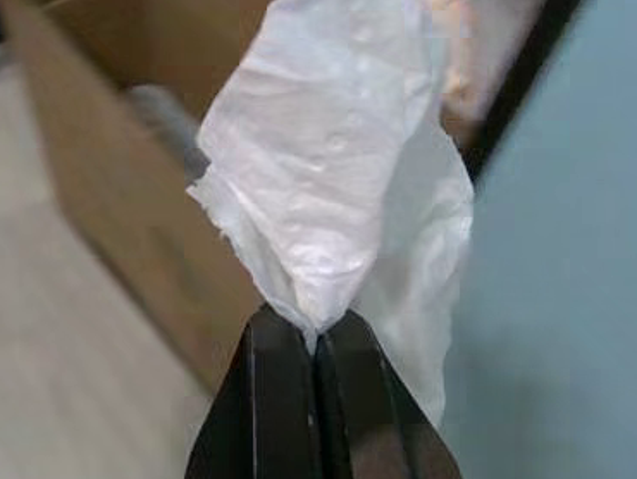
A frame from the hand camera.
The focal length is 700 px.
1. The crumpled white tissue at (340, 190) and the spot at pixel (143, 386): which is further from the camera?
spot at pixel (143, 386)
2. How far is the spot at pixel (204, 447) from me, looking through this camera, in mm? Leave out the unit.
76
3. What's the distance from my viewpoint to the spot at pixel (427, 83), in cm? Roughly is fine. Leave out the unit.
10
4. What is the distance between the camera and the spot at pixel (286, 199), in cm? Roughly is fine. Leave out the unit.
10
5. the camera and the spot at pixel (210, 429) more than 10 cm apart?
no
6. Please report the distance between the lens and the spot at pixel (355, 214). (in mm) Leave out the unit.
100
